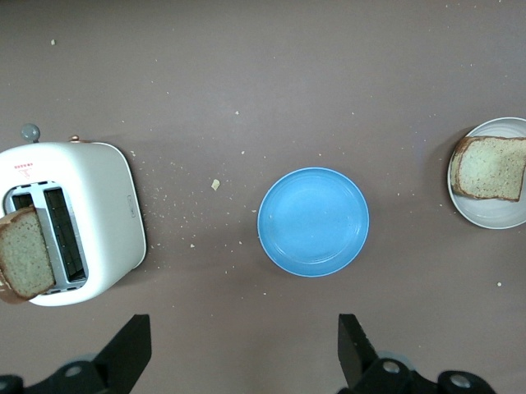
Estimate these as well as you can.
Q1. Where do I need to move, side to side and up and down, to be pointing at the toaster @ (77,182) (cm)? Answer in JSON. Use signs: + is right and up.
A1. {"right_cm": -23.4, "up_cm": 6.3}

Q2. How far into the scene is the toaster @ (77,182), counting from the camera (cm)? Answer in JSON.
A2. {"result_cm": 41.0}

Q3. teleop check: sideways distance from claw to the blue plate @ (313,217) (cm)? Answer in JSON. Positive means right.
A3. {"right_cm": 9.7}

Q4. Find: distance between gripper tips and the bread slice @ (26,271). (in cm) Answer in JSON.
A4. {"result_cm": 35.6}

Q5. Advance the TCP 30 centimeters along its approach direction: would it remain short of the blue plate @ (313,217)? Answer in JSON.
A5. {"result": true}

